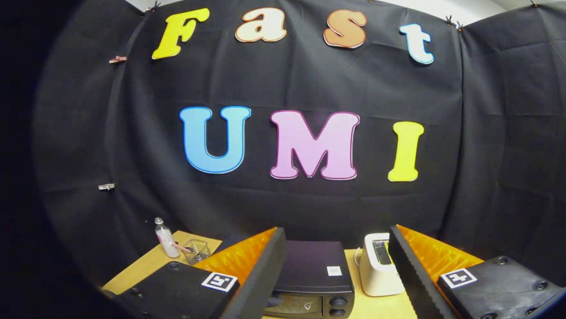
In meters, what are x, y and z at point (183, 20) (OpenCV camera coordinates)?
(-0.642, -0.844, 0.836)

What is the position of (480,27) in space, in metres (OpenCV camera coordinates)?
(1.119, -0.918, 0.565)

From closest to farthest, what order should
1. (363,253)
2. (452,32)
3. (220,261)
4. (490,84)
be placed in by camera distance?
(220,261) → (363,253) → (490,84) → (452,32)

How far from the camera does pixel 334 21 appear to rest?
805 mm

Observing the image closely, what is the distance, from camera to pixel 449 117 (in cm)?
82.2

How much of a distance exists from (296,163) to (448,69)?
1027 millimetres

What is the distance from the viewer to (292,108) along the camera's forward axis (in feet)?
2.859

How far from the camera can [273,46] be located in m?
0.839

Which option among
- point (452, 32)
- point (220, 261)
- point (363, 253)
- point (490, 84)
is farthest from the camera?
point (452, 32)

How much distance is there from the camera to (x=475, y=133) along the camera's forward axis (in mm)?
742

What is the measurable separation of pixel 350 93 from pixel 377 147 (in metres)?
0.303

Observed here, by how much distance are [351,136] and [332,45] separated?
19.73 inches

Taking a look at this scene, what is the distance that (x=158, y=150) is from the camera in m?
0.885

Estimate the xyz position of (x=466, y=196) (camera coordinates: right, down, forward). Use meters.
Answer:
(0.917, 0.251, 0.765)

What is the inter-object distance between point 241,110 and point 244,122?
6.0cm

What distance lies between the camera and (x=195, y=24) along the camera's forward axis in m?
0.838

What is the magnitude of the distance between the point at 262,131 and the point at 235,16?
0.718 metres

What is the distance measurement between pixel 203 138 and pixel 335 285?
823 millimetres

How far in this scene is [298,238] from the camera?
925 millimetres

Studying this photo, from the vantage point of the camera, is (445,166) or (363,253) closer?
(363,253)

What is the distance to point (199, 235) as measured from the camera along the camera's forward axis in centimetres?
95.2

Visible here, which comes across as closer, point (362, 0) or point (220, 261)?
point (220, 261)

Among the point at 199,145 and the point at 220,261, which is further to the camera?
the point at 199,145
